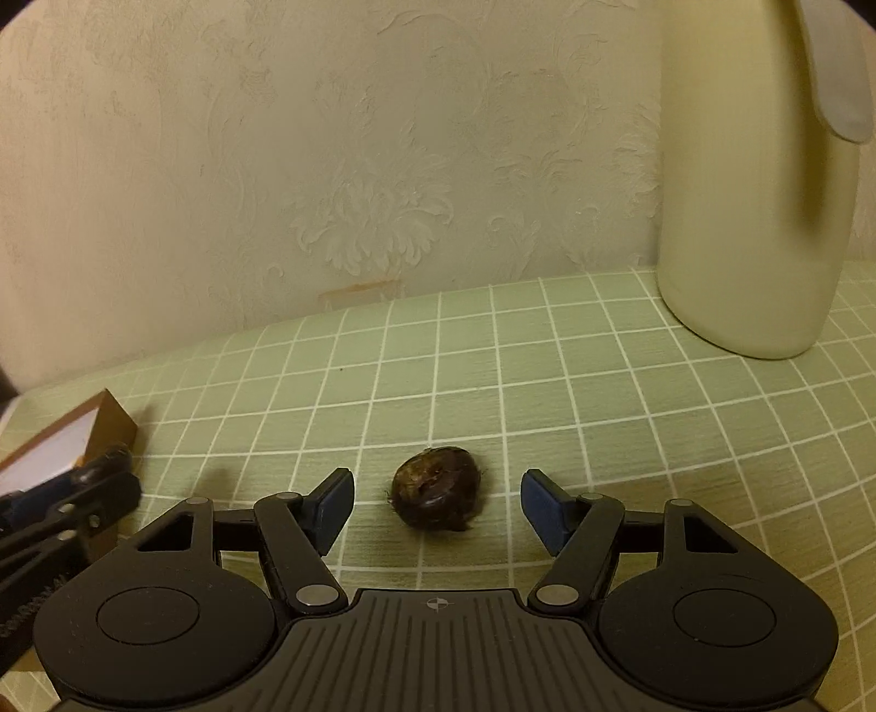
Grasp planning: width of the dark round fruit seen at column 433, row 493? [inches]
Answer:
The span of the dark round fruit seen at column 433, row 493 from edge to edge is 1.4 in.
